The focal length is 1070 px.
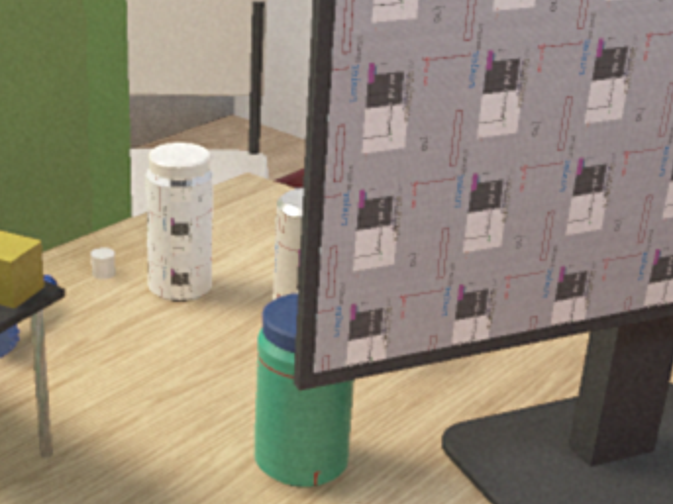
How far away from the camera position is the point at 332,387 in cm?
72.4

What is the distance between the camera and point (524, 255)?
666mm

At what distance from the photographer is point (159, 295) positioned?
3.219 feet

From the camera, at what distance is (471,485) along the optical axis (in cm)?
78.1

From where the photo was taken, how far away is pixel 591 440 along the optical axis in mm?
789

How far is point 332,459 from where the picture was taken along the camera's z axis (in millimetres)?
753

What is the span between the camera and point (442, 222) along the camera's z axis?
62.7 cm

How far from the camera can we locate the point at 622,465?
0.799 metres

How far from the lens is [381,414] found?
2.786 ft
